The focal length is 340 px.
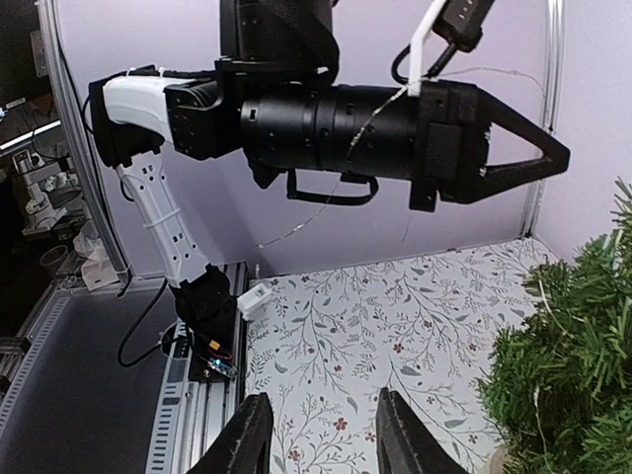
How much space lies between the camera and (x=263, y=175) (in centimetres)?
22.1

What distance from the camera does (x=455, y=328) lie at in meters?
0.537

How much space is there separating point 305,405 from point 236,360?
14.1 cm

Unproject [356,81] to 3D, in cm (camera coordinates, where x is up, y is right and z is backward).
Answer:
(28.4, 7.3, -57.7)

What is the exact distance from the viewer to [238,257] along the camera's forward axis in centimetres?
74.4

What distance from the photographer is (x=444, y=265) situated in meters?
0.686

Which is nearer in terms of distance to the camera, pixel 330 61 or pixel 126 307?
pixel 330 61

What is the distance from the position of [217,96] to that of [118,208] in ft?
1.826

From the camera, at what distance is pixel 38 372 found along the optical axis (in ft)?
1.555

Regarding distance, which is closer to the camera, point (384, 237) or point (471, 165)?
point (471, 165)

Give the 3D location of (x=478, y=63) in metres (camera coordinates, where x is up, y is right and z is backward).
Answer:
(0.348, 0.328, -0.571)

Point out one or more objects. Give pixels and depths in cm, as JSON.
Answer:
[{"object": "small white box", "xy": [258, 295], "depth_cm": 63.8}]

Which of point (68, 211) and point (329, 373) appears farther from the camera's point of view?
point (68, 211)

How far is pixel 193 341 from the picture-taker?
1.761 ft

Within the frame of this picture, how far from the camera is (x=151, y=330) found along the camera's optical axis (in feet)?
1.908

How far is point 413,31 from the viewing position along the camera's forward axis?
53.2 cm

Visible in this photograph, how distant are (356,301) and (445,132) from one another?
506 millimetres

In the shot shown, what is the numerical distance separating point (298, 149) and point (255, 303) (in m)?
0.471
